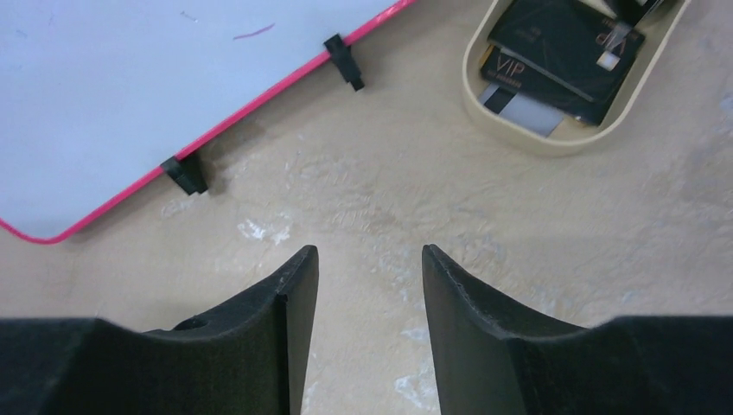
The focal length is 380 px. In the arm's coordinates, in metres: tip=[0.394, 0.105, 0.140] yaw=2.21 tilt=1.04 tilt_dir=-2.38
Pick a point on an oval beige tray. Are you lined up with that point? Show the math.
Oval beige tray: at (660, 25)
Spot straight below the gripper: (406, 257)
Error right in the picture ≈ 0.165 m
Error up in the picture ≈ 0.142 m
Picture right, in the arm's axes = (cos(yaw), sin(yaw)) = (cos(2.21), sin(2.21)) = (-0.597, 0.803)
Picture up, in the arm's axes = (-sin(yaw), cos(yaw)) = (-0.803, -0.597)
Move = error right × picture right + error up × picture up = 0.165 × (-0.597, 0.803) + 0.142 × (-0.803, -0.597) = (-0.213, 0.048) m
New position = tip + move = (0.394, 0.105) + (-0.213, 0.048) = (0.181, 0.153) m
Length of the move = √((-0.213)² + 0.048²) = 0.218 m
Lined up (within 0.02 m)? 0.218 ≥ 0.02, so no
